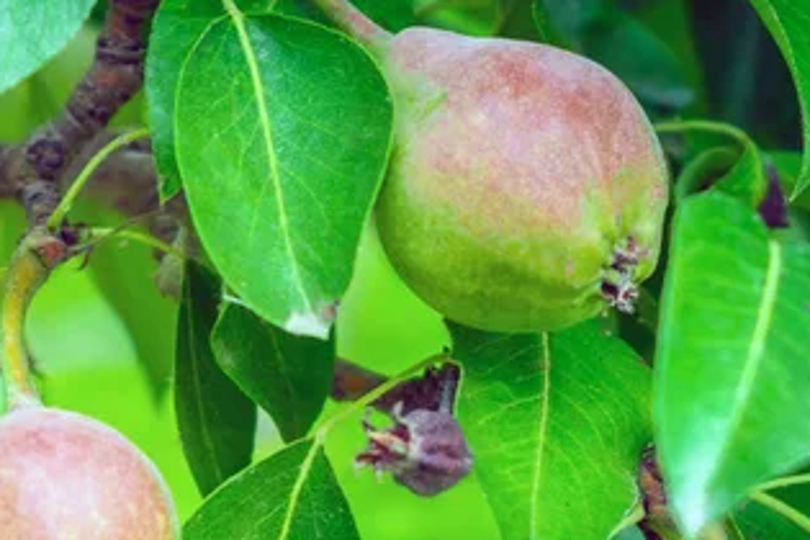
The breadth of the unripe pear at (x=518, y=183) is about 4 centimetres.
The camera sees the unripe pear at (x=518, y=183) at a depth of 39 centimetres.
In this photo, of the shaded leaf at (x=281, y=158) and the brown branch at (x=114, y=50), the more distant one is the brown branch.
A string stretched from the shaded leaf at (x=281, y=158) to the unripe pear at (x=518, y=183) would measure 4 centimetres.
